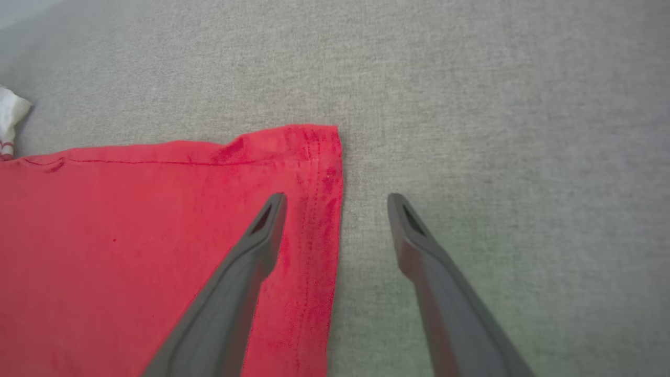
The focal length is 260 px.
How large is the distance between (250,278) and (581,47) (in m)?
0.181

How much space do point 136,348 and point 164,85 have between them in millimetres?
168

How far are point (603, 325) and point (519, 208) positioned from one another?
54mm

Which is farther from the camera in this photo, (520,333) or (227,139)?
(227,139)

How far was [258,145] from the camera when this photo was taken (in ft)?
0.456

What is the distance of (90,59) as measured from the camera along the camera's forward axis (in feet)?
0.724

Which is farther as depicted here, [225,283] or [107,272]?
[107,272]

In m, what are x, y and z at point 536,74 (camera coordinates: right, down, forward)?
(0.098, -0.055, 0.122)

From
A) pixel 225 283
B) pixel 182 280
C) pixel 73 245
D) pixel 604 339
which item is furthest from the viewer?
pixel 73 245

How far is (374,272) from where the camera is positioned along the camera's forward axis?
11.6cm

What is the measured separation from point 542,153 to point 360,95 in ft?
0.297

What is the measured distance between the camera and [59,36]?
0.849ft

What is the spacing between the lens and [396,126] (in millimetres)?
131

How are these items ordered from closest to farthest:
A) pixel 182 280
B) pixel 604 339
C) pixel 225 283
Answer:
pixel 225 283 → pixel 604 339 → pixel 182 280

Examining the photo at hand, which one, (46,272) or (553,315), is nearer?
(553,315)

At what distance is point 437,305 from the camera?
2.59 inches

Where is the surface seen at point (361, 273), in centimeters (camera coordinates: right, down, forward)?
(1.2, 3.9, 11.7)

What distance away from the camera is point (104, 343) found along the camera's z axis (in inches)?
5.44

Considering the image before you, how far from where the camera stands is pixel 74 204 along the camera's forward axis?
0.168m

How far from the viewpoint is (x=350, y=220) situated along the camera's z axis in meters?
0.123

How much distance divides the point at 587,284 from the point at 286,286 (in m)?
0.126

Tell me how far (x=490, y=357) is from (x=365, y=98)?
0.121 metres

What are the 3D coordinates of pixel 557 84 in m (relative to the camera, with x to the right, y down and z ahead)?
(0.106, -0.049, 0.119)
